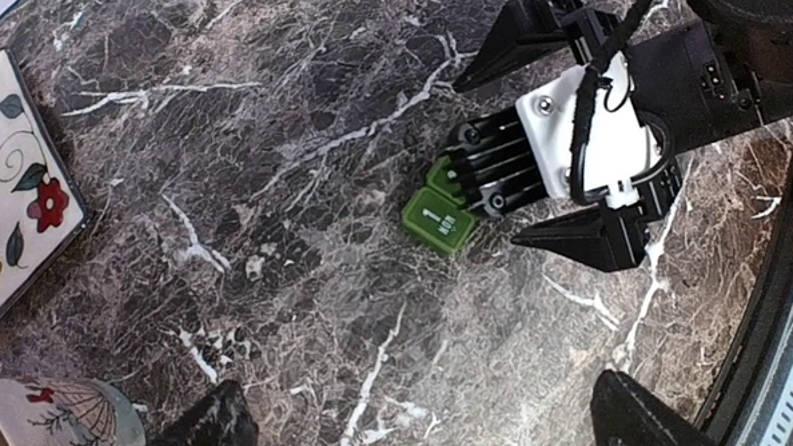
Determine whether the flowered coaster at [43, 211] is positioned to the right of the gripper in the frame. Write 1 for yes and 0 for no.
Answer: 0
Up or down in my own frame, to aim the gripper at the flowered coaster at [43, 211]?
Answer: In the gripper's own frame, the vertical direction toward the flowered coaster at [43, 211] is down.
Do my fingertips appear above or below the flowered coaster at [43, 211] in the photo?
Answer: In the photo, the fingertips are below the flowered coaster at [43, 211].
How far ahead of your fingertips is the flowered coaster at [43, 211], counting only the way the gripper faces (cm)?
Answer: For the fingertips to be even with the flowered coaster at [43, 211], the arm must advance 15.1 cm.
